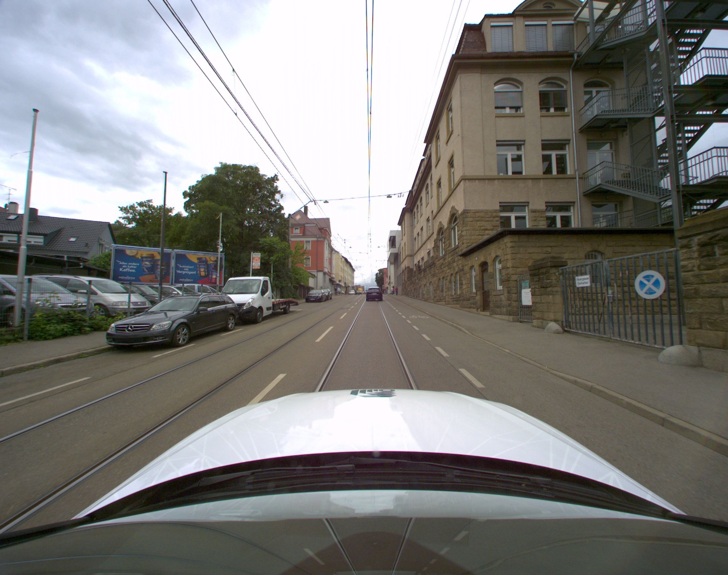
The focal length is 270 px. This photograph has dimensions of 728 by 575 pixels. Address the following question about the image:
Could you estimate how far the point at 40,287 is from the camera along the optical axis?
769cm

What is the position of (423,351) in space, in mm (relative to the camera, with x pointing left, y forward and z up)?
(-1326, 6606, -1570)

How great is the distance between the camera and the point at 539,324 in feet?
29.8

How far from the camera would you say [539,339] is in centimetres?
752

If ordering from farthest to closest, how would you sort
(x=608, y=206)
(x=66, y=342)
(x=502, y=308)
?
1. (x=608, y=206)
2. (x=502, y=308)
3. (x=66, y=342)

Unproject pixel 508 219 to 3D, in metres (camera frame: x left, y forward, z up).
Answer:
(-10.25, 20.05, 4.83)

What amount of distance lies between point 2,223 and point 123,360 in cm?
4090

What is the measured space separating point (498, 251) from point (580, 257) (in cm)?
302

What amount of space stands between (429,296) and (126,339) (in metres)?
23.0

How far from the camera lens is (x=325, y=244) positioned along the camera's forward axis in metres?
53.1

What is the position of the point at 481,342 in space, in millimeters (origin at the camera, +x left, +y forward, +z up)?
(-3204, 7753, -1600)

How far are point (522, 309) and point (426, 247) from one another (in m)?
22.3

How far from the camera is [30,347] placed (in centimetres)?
699

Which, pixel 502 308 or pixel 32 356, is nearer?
pixel 32 356

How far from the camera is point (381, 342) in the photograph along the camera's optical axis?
7.79 meters

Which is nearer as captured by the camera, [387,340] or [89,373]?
[89,373]

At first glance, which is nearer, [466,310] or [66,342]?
[66,342]

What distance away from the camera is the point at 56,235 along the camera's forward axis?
1164 inches

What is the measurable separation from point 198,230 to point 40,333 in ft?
63.2

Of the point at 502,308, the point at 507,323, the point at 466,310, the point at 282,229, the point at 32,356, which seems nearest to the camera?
the point at 32,356

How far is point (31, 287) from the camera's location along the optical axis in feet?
24.5

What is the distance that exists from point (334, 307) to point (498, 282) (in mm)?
12779

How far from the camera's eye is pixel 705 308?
4.59 m
